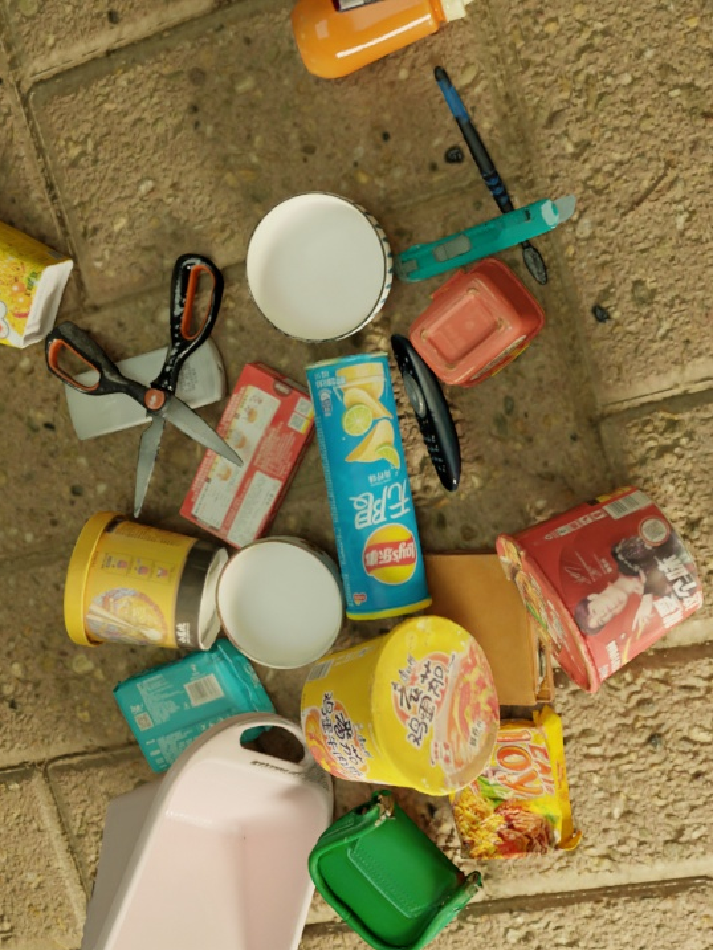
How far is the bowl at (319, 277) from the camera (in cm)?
97.2
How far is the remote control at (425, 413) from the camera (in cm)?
97.9
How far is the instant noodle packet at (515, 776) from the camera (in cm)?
102.9
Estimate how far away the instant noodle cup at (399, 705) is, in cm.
97.8
